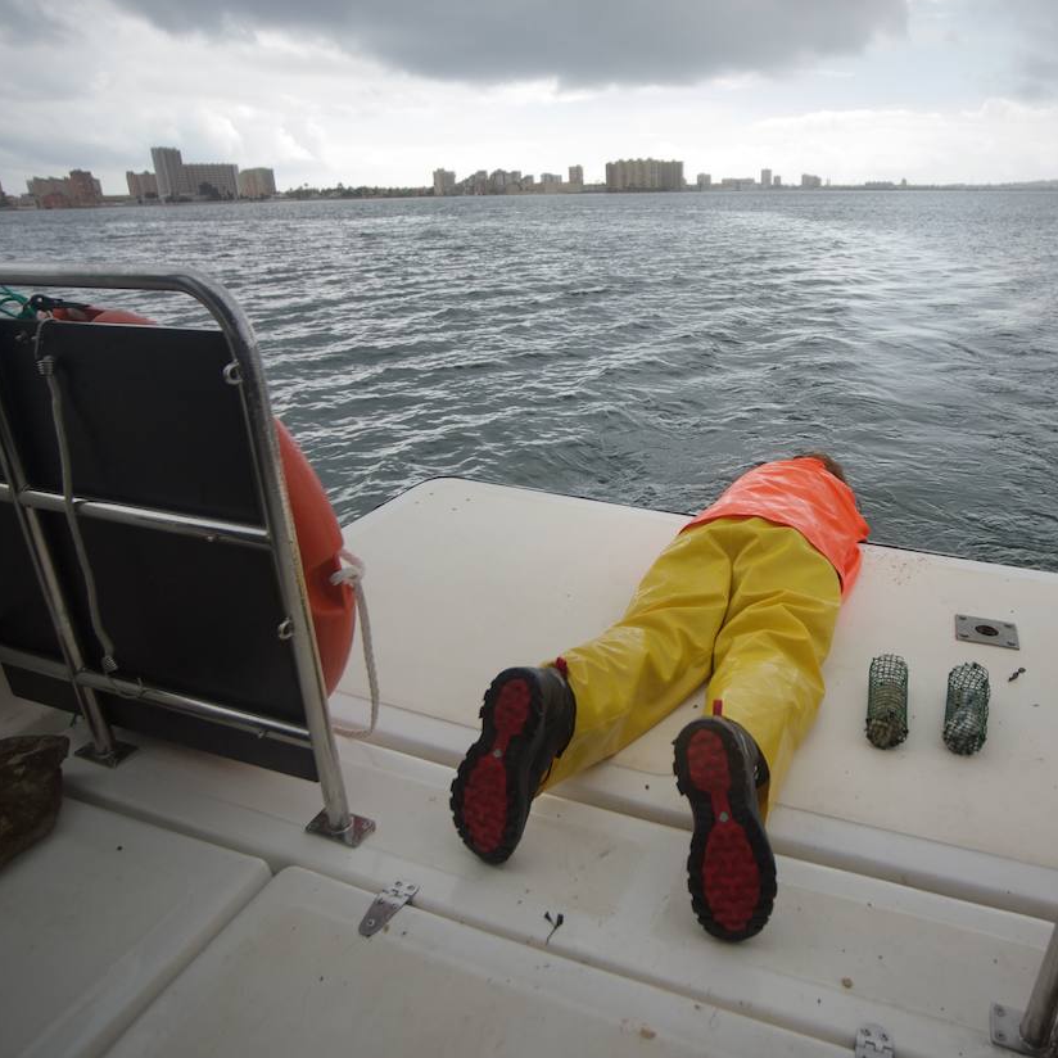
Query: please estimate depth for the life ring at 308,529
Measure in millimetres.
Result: around 1334 mm
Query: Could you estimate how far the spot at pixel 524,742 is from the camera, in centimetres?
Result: around 135 cm
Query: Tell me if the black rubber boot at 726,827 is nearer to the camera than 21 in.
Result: no
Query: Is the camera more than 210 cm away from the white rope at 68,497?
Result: no
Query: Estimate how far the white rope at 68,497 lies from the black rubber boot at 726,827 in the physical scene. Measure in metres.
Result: around 1.03 m
